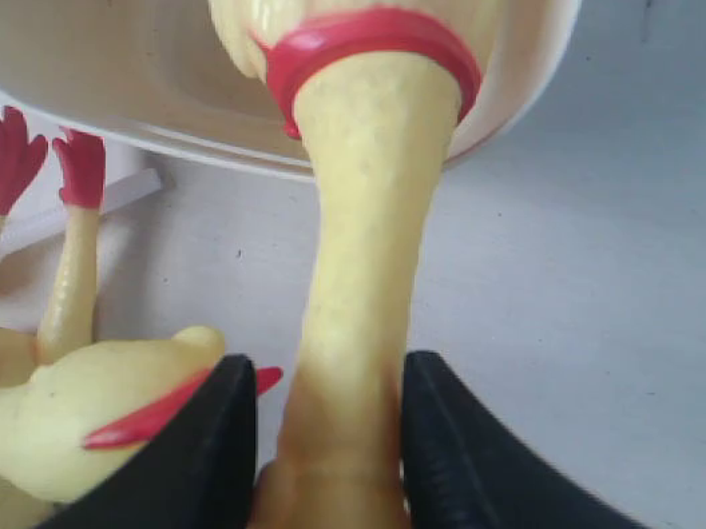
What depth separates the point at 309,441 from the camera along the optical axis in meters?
0.105

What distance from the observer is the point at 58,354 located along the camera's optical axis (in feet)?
0.965

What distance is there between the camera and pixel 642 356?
1.024 feet

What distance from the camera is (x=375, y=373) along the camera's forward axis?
10.7 cm

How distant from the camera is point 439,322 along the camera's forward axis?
12.37 inches

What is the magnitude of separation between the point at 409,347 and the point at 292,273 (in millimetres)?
66

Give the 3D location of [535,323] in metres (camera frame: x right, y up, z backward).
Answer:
(0.085, -0.027, -0.312)

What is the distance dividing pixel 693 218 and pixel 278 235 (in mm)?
189

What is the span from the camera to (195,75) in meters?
0.300

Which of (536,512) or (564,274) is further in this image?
(564,274)

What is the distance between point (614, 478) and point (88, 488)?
0.828 feet

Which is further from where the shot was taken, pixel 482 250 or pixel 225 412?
pixel 482 250

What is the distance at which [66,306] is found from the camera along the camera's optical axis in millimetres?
295

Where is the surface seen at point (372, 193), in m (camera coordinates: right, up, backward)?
(0.003, 0.012, -0.113)

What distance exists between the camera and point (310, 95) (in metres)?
0.123

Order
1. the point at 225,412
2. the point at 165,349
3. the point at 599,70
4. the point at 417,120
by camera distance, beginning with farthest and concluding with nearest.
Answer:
the point at 599,70
the point at 165,349
the point at 417,120
the point at 225,412

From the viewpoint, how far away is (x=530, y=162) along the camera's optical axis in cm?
30.4

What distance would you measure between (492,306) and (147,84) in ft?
0.617

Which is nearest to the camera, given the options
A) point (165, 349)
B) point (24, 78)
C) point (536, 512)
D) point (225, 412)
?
point (536, 512)

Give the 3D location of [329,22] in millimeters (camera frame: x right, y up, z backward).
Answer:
(-4, 45, -120)

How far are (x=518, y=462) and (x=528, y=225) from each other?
23.6 centimetres

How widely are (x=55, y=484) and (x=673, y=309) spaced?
267 mm

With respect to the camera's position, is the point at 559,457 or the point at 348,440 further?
the point at 559,457
